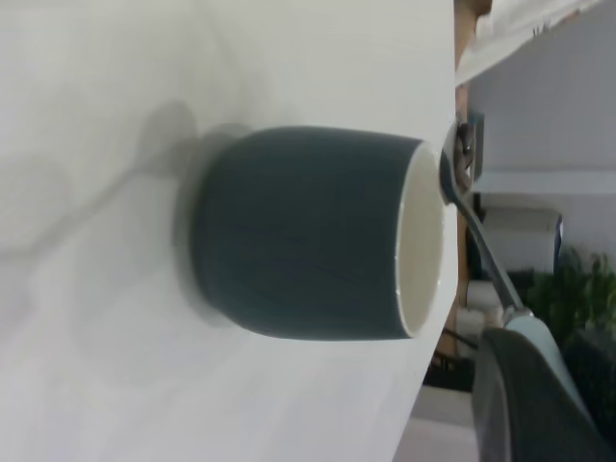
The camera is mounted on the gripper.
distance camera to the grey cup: 0.223 m
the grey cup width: 0.111 m
